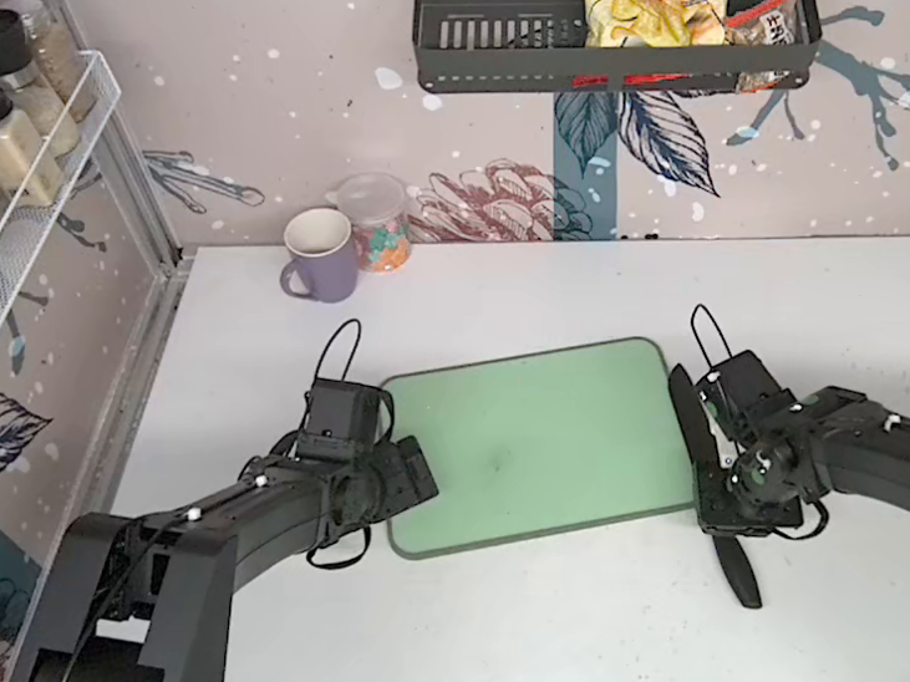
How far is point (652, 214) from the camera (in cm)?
124.1
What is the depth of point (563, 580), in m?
0.93
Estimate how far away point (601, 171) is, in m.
1.21
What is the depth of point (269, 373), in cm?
110.0
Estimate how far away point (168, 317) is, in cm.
117.5
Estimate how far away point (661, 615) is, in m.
0.90
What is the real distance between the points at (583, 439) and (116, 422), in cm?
57.4
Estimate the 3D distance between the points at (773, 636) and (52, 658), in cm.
64.5
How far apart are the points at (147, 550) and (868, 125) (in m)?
0.99
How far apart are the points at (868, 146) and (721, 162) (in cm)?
19.3
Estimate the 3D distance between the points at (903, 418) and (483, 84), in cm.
53.5
